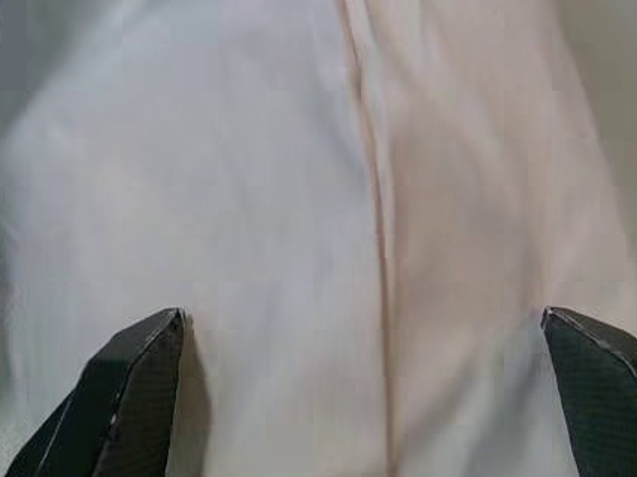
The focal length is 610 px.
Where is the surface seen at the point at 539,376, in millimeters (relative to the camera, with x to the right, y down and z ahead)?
(40, 25, 109)

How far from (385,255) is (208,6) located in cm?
6.8

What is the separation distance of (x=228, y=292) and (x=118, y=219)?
32mm

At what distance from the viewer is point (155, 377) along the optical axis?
9.3cm

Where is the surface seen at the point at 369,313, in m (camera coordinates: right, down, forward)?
(0.008, 0.013, 0.101)

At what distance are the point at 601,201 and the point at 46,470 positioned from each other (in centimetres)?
11.4

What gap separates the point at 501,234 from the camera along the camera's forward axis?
0.114 metres

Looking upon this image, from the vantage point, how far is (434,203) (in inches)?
4.21

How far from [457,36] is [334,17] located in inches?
1.01

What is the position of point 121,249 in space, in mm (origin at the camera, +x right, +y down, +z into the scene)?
(-40, 2, 123)

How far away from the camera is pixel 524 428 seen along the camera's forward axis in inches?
4.12

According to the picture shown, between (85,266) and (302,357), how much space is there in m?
0.054

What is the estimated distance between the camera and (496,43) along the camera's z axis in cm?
12.5

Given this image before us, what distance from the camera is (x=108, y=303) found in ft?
0.401

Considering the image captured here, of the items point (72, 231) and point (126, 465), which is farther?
point (72, 231)

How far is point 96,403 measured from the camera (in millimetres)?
78

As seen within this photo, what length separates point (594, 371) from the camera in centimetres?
9.3

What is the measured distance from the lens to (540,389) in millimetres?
108

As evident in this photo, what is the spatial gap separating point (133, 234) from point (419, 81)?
0.210 ft

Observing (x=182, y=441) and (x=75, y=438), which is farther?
(x=182, y=441)
